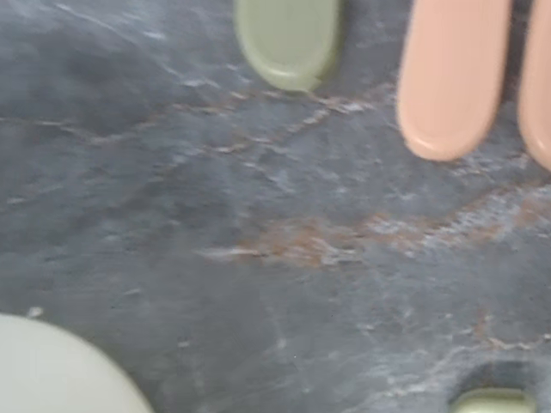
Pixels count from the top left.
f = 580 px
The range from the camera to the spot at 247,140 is 5.8 in.
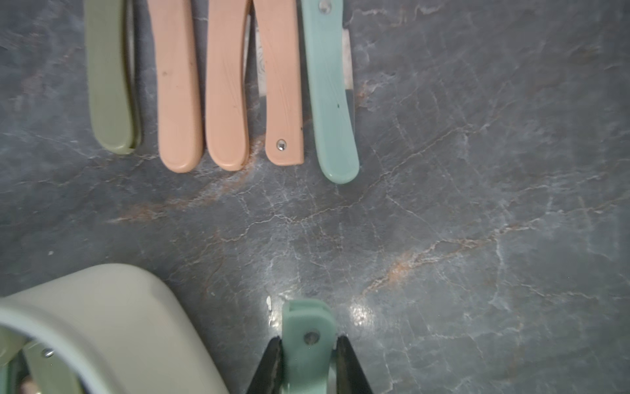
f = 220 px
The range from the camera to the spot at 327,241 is 5.4 in.
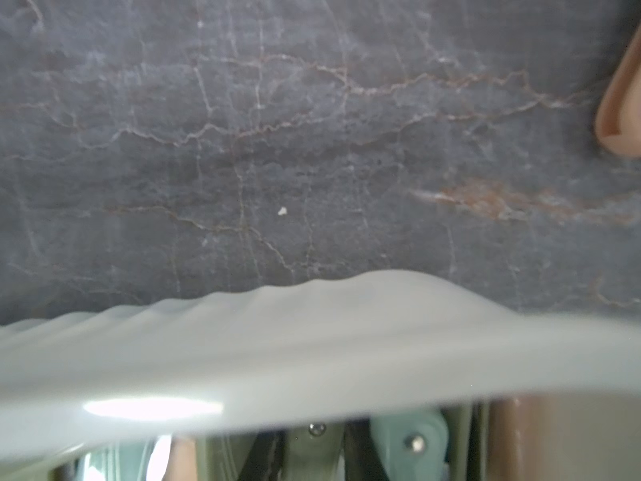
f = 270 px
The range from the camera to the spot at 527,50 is 3.3 in.
